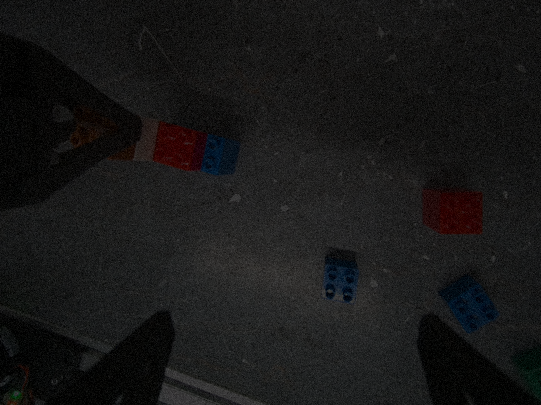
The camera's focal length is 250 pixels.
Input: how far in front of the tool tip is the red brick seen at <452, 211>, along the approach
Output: The forward distance from the fingertips along the tool axis to the red brick seen at <452, 211> is 0.107 meters.
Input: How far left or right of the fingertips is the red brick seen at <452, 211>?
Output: Seen from the wrist camera, the red brick seen at <452, 211> is offset from the fingertips by 0.120 meters right.
